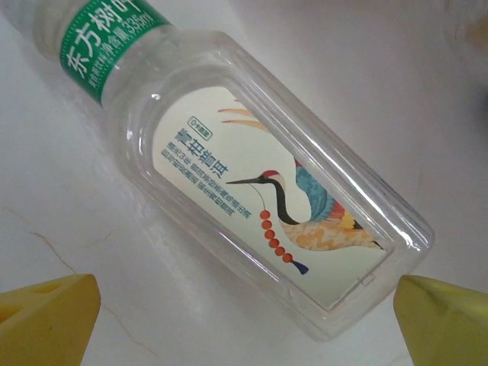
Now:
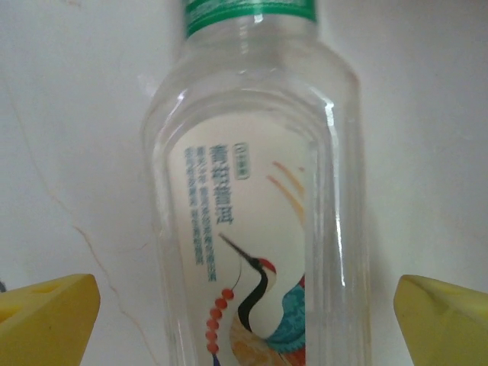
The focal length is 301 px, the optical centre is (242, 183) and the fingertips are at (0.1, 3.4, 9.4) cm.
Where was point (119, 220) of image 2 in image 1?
[78, 218]
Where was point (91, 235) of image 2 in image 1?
[50, 237]
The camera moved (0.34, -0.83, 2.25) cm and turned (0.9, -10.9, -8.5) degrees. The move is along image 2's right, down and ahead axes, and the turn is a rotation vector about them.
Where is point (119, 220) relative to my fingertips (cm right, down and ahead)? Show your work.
In image 1: (78, 218)
Lens distortion: small
With the camera's turn undone = (78, 218) rotated by (-0.9, 10.9, 8.5) degrees = (142, 201)
Shift in x = 142 - 119 = 23 px
Pixels from centre = 142 - 242 = -100 px
Depth = (focal length * move right - pixels from centre * move ahead) / shift = (301 * 0.34 - (-100) * 2.25) / 23 = (102.34 - (-225)) / 23 = 327.34 / 23 = 14.2 cm
Right of the camera = (x - centre x) * depth / focal length = (119 - 242) * 14.2 / 301 = -5.8 cm
Down from the camera = (y - centre y) * depth / focal length = (220 - 183) * 14.2 / 301 = 1.7 cm
Offset = (right, down, depth) - fingertips = (-5.8, 1.7, 14.2) - (0.1, 3.4, 9.4) = (-5.9, -1.7, 4.8) cm
Between the fingers? no
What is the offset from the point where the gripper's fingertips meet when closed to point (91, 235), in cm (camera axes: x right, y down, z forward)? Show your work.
In image 1: (50, 237)
Lens distortion: small
With the camera's turn undone = (50, 237) rotated by (-0.9, 10.9, 8.5) degrees = (117, 214)
Shift in x = 117 - 91 = 26 px
Pixels from centre = 117 - 242 = -125 px
Depth = (focal length * move right - pixels from centre * move ahead) / shift = (301 * 0.34 - (-125) * 2.25) / 26 = (102.34 - (-281.25)) / 26 = 383.59 / 26 = 14.8 cm
Right of the camera = (x - centre x) * depth / focal length = (91 - 242) * 14.8 / 301 = -7.4 cm
Down from the camera = (y - centre y) * depth / focal length = (235 - 183) * 14.8 / 301 = 2.6 cm
Offset = (right, down, depth) - fingertips = (-7.4, 2.6, 14.8) - (0.1, 3.4, 9.4) = (-7.5, -0.8, 5.4) cm
Between the fingers? no
